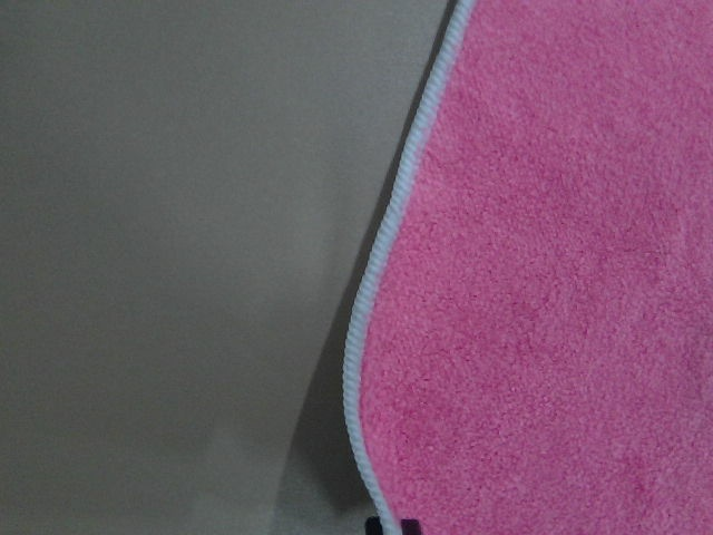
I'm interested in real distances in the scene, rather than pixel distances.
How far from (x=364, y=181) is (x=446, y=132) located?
33 mm

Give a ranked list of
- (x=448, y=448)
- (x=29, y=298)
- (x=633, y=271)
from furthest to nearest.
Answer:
(x=633, y=271) → (x=448, y=448) → (x=29, y=298)

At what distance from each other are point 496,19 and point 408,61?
37 millimetres

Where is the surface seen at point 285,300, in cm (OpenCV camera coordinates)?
(-2.2, 1.0, 16.1)

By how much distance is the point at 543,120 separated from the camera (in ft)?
0.607

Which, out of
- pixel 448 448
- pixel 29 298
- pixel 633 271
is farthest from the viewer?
pixel 633 271

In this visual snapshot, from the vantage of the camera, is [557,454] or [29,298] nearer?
[29,298]

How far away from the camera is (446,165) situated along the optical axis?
17.5cm

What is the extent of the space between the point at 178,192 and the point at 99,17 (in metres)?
0.052

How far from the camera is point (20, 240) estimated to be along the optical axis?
0.458ft

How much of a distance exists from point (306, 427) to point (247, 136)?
0.092 m

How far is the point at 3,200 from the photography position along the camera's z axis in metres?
0.138

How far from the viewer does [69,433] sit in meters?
0.144

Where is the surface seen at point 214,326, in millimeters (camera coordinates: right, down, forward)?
(-43, 17, 155)

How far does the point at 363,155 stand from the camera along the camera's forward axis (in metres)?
0.168

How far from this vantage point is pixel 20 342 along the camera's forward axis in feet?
0.460

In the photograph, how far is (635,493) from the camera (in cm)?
19.9

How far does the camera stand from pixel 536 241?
185mm

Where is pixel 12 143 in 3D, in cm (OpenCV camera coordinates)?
(-9.2, -3.4, 13.8)

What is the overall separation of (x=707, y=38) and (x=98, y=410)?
26.2 centimetres

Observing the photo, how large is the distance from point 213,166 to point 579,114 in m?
0.132

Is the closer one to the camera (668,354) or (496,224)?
(496,224)

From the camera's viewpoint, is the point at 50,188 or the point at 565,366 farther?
the point at 565,366
